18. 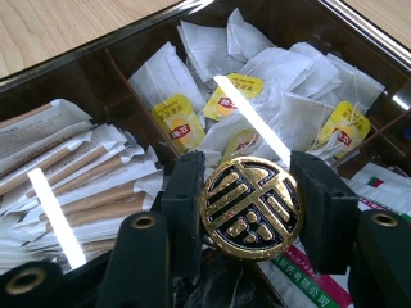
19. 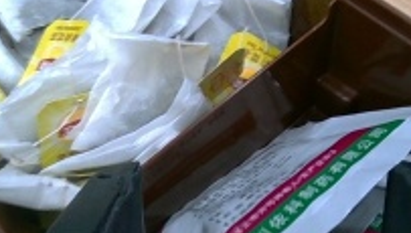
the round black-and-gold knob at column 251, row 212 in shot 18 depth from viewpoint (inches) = 3.3
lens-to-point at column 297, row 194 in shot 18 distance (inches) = 3.4
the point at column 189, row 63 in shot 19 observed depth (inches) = 6.1
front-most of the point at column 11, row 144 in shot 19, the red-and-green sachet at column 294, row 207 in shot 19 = red-and-green sachet at column 294, row 207 in shot 19
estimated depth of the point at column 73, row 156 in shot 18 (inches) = 6.0
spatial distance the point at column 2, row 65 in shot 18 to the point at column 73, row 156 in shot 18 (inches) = 5.7
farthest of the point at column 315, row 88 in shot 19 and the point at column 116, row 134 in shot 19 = point at column 315, row 88 in shot 19
